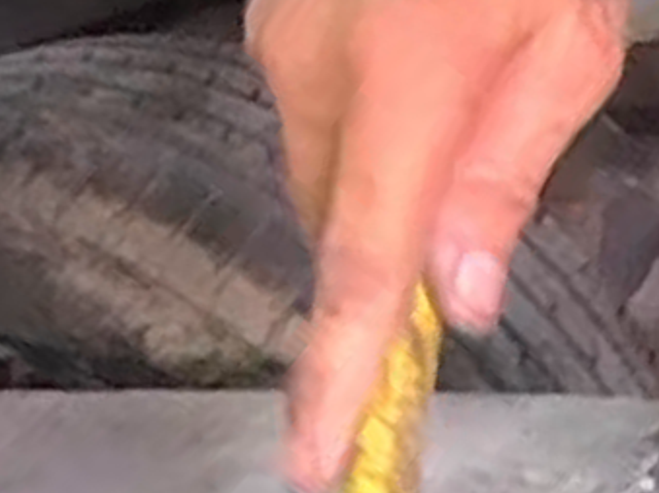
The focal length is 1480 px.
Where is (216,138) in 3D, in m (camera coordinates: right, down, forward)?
(-0.059, -0.057, 0.784)

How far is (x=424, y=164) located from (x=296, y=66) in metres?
0.036

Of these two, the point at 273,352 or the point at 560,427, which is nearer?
the point at 560,427

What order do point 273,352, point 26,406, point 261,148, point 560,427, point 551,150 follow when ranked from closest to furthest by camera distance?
point 551,150 → point 560,427 → point 26,406 → point 273,352 → point 261,148

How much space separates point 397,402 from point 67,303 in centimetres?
46.6

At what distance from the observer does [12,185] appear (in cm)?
75.3

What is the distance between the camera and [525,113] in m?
0.308

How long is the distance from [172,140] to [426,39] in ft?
1.608

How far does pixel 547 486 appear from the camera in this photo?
0.480 m

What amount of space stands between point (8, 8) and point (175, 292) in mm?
559

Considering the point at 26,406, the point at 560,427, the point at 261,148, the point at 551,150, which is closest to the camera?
the point at 551,150

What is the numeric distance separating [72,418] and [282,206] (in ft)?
0.599

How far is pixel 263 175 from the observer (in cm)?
75.7

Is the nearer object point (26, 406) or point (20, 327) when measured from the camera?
point (26, 406)

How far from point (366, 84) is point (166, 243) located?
0.437 metres

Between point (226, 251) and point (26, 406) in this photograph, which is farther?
point (226, 251)

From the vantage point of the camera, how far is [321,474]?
295 millimetres

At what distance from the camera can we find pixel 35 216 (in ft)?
2.434

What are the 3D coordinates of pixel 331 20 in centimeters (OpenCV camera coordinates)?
(0.1, -4.7, 30.4)

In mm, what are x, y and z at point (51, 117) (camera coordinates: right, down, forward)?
(-146, -68, 789)

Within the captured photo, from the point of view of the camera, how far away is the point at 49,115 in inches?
31.11

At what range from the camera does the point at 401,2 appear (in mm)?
296

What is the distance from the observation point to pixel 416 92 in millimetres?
296
